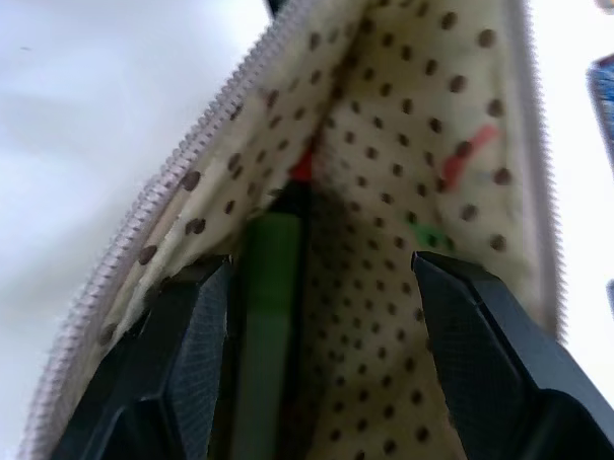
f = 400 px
- Estimate the distance between the camera and the point at (361, 217).
- Looking through the camera, the point at (361, 217) is about 14.2 cm away.
- How much farther into the scene does the point at (608, 103) lie than the point at (344, 284)?
- In this image, the point at (608, 103) is behind the point at (344, 284) by roughly 27.1 cm.
- Where in the image do you see a green marker, and how far from the camera (in centimeters)? Not visible? Then just say skip.
- (266, 326), 13.2 cm
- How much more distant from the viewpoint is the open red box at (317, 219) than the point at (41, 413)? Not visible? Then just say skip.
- skip
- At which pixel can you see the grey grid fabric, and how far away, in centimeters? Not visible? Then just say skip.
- skip
